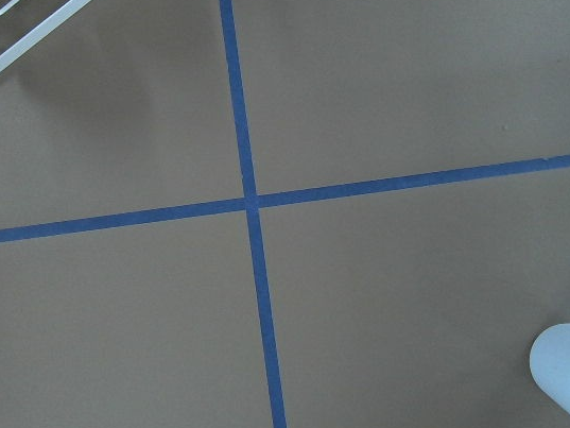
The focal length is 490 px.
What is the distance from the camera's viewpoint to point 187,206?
1.261ft

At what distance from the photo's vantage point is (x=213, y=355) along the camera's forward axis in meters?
0.38

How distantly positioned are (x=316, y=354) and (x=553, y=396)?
168mm

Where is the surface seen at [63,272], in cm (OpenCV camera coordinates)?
(-17.1, 4.5, 38.0)

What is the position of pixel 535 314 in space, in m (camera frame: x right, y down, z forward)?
(0.193, 0.078, 0.378)

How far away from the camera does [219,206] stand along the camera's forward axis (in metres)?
0.38

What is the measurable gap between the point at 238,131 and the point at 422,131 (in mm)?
145

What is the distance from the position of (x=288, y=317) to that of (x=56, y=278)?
180mm

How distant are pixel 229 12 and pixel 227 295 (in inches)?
8.83

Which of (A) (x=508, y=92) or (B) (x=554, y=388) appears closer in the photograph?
(B) (x=554, y=388)

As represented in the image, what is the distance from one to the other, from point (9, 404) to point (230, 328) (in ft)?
0.58

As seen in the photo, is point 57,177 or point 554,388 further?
point 57,177

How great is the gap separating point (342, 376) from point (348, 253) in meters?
0.09

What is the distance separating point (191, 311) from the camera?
378 mm

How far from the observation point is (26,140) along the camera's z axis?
38.8 cm

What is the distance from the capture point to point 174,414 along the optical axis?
0.37 metres

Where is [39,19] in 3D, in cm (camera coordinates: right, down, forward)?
(-19.4, -15.4, 39.4)

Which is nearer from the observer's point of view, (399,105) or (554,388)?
(554,388)

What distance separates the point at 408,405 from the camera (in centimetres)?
37.3

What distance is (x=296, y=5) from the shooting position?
39.7 cm

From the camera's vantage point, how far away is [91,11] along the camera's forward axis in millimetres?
396
